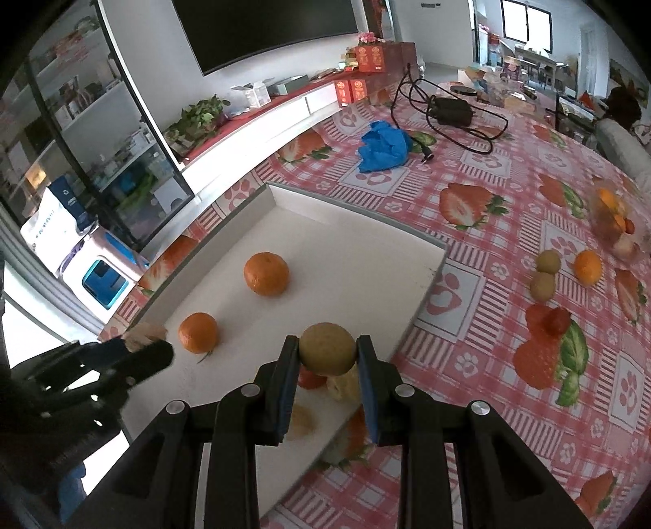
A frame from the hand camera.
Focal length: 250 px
[request] Would a student be correct in claiming the camera is closer to the orange at (265, 270) than to the round yellow-brown fruit at (326, 348)?
Options: yes | no
[reply] no
[request] In a y-up frame laid over the photo, is the y component of the offset vector from the red fruit at (308, 381) toward the orange at (265, 270) negative or positive?
Options: negative | positive
[reply] positive
